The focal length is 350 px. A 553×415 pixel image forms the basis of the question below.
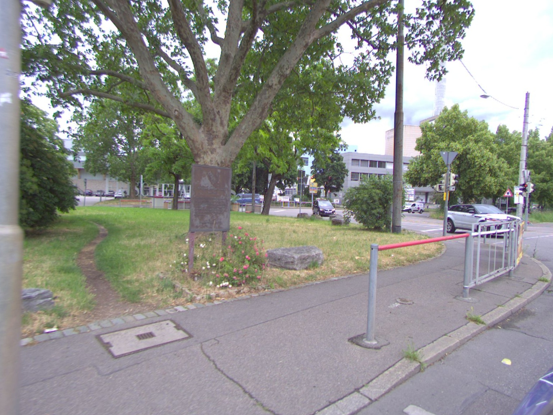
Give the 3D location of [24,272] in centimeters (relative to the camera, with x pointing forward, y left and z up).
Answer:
(602, 437, -109)

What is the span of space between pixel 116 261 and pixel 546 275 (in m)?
8.54

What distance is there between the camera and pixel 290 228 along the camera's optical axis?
51.6 ft

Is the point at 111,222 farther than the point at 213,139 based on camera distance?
Yes

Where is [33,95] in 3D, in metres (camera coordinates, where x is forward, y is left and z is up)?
(1.81, 1.27, 0.57)

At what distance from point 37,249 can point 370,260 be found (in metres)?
7.74

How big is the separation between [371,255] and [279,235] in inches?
171

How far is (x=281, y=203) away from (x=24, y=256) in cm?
5173

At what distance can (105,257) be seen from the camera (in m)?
7.28

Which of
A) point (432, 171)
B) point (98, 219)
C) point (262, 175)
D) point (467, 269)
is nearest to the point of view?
point (467, 269)

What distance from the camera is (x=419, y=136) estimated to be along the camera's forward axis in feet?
155

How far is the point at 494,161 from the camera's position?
138 ft

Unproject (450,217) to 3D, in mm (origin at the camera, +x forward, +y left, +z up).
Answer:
(20797, -10094, -554)

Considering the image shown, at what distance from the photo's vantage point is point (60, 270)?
20.2ft

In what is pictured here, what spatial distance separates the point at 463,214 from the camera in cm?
1948

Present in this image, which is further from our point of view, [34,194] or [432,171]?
[432,171]

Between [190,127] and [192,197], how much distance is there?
4.11 m

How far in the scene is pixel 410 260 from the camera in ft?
26.8

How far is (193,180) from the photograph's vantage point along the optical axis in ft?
17.5

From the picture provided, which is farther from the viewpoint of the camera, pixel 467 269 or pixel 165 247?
pixel 165 247

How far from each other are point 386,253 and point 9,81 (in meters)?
8.12

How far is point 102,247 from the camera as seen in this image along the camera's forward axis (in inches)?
336

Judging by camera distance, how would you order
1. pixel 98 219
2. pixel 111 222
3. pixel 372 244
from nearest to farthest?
1. pixel 372 244
2. pixel 111 222
3. pixel 98 219
